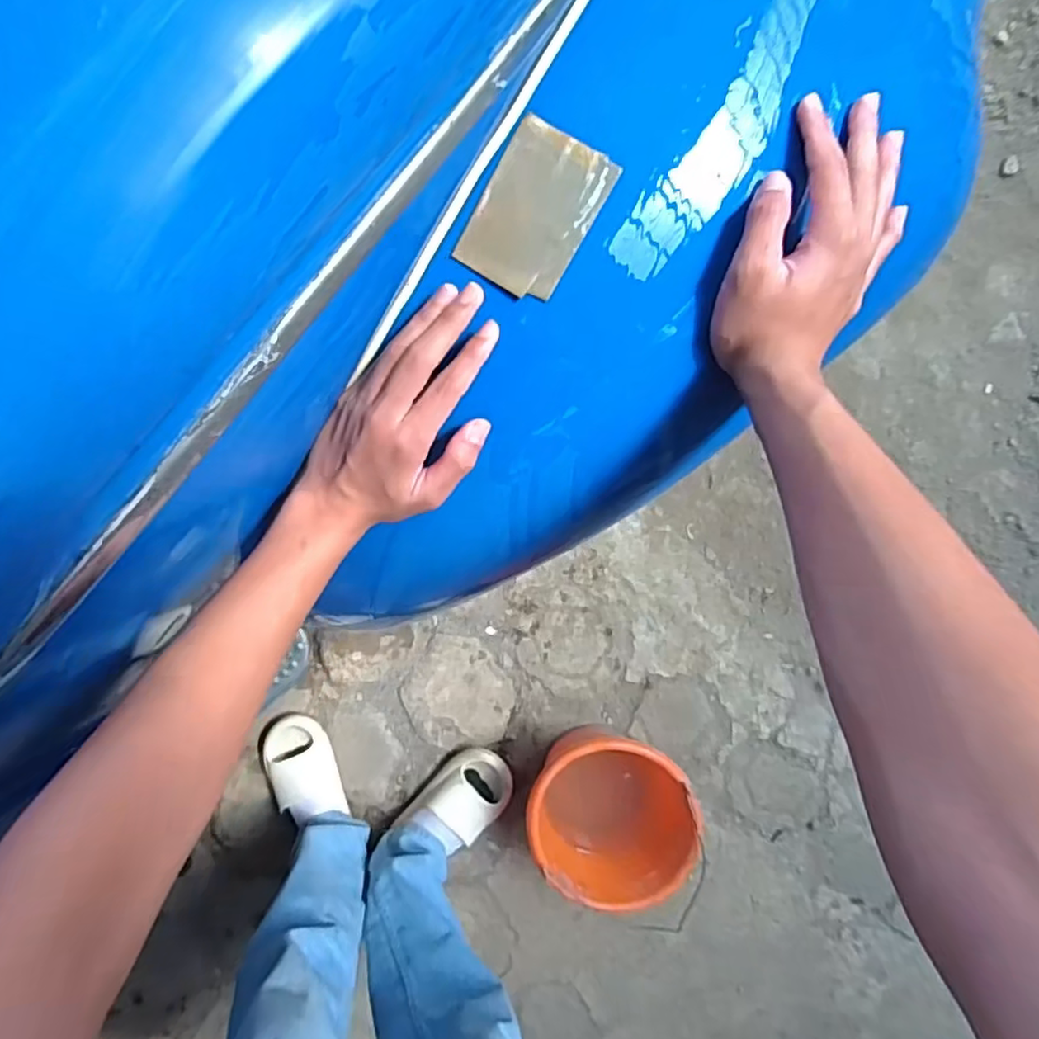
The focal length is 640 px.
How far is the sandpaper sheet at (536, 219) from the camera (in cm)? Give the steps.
Endpoints: (576, 139), (493, 284)
True span ≈ 9.8 cm
Span in the image = √((576 - 493)² + (284 - 139)²) = 167 px
Distance from the camera = focal length × true span / span in the image = 640 × 9.8 / 167 = 37.6 cm
